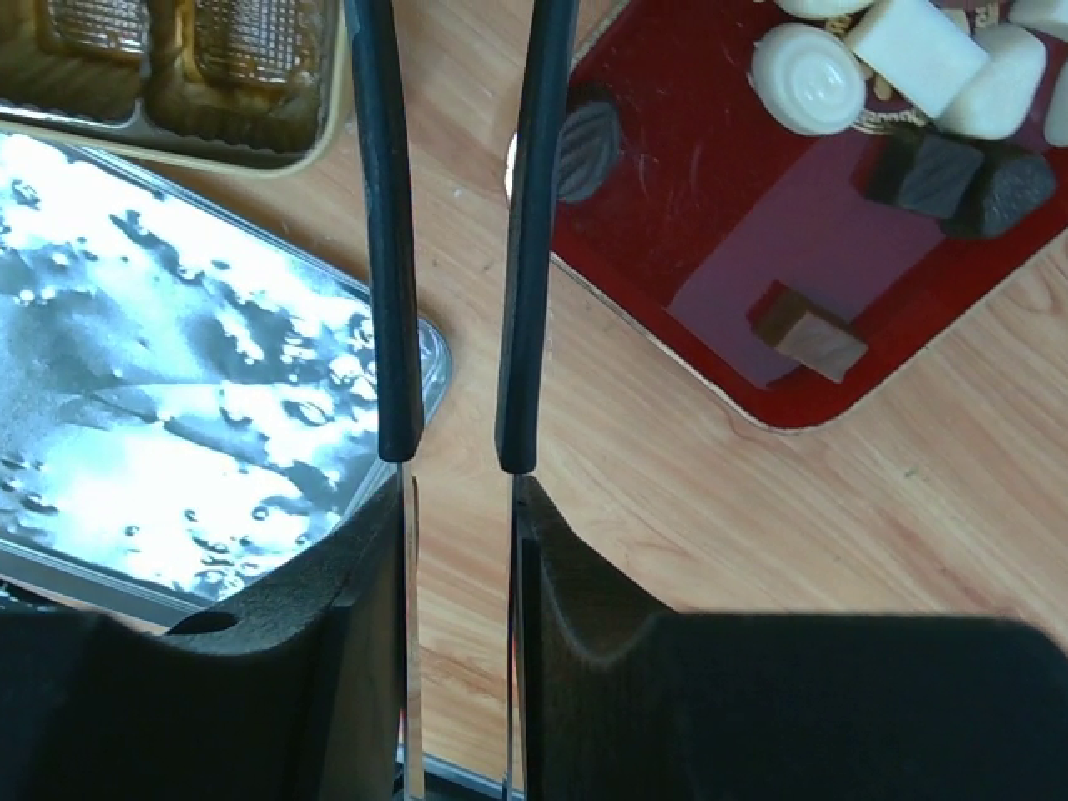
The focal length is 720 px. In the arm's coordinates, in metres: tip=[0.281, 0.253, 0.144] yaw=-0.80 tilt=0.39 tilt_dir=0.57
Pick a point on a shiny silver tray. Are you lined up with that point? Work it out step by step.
Shiny silver tray: at (102, 438)
Going straight down, the gripper lands at: (449, 291)
Offset right in the picture ≈ -0.136 m
Offset up in the picture ≈ -0.056 m
Picture right, in the arm's axes = (cos(yaw), sin(yaw)) = (cos(-0.80), sin(-0.80)) = (0.697, -0.717)
Picture up, in the arm's axes = (-sin(yaw), cos(yaw)) = (0.717, 0.697)
Move = offset right * picture right + offset up * picture up = -0.136 * (0.697, -0.717) + (-0.056) * (0.717, 0.697) = (-0.135, 0.058) m
Target = tip + move = (0.281, 0.253) + (-0.135, 0.058) = (0.146, 0.311) m
Length of the move = sqrt((-0.135)^2 + 0.058^2) = 0.147 m
Lined up (within 0.02 m)? 0.147 >= 0.02, so no
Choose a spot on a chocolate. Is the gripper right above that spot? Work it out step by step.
Chocolate: at (928, 162)
Going straight down, the gripper lands at: (449, 291)
Offset right in the picture ≈ 0.153 m
Offset up in the picture ≈ 0.048 m
Picture right, in the arm's axes = (cos(yaw), sin(yaw)) = (cos(-0.80), sin(-0.80)) = (0.697, -0.717)
Picture up, in the arm's axes = (-sin(yaw), cos(yaw)) = (0.717, 0.697)
Move = offset right * picture right + offset up * picture up = 0.153 * (0.697, -0.717) + 0.048 * (0.717, 0.697) = (0.141, -0.076) m
Target = tip + move = (0.281, 0.253) + (0.141, -0.076) = (0.422, 0.177) m
Length of the move = sqrt(0.141^2 + (-0.076)^2) = 0.160 m
Lined up (within 0.02 m)? 0.160 >= 0.02, so no
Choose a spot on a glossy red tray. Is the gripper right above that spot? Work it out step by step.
Glossy red tray: at (726, 216)
Going straight down, the gripper lands at: (449, 291)
Offset right in the picture ≈ 0.097 m
Offset up in the picture ≈ 0.026 m
Picture right, in the arm's axes = (cos(yaw), sin(yaw)) = (cos(-0.80), sin(-0.80)) = (0.697, -0.717)
Picture up, in the arm's axes = (-sin(yaw), cos(yaw)) = (0.717, 0.697)
Move = offset right * picture right + offset up * picture up = 0.097 * (0.697, -0.717) + 0.026 * (0.717, 0.697) = (0.086, -0.051) m
Target = tip + move = (0.281, 0.253) + (0.086, -0.051) = (0.367, 0.202) m
Length of the move = sqrt(0.086^2 + (-0.051)^2) = 0.100 m
Lined up (within 0.02 m)? 0.100 >= 0.02, so no
